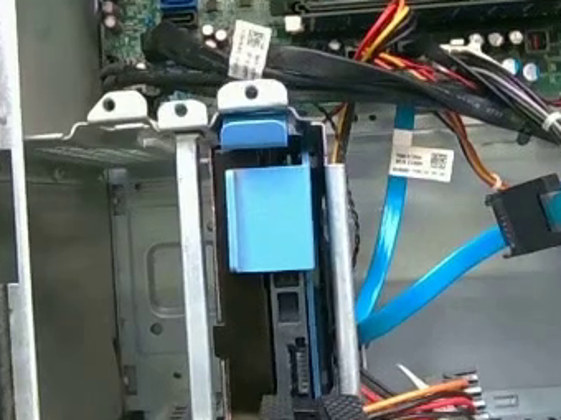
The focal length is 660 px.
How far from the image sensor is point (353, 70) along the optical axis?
228mm

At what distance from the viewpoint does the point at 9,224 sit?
0.505ft

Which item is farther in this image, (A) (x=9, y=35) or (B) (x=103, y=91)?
(B) (x=103, y=91)

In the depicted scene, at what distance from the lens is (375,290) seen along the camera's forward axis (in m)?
0.245

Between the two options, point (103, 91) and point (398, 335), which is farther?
point (398, 335)

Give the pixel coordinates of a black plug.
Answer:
(530, 218)

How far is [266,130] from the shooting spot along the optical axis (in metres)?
0.160

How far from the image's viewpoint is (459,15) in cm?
28.1

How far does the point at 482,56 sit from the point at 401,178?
0.058 m

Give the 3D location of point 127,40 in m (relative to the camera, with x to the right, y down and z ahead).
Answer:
(-0.072, -0.080, 0.301)

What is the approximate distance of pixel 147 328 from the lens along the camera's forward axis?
0.320 metres

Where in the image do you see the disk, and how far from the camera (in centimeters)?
[271, 218], 16.4 centimeters

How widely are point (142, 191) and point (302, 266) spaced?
17.2cm

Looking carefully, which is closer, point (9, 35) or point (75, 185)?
point (9, 35)

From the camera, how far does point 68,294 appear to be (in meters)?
0.250

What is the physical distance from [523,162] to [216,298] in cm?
19.8

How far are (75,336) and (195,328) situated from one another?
0.332 ft

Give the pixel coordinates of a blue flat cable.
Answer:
(443, 274)

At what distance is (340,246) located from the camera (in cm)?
17.4

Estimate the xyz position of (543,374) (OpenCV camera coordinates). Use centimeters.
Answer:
(12.6, 7.9, 32.0)
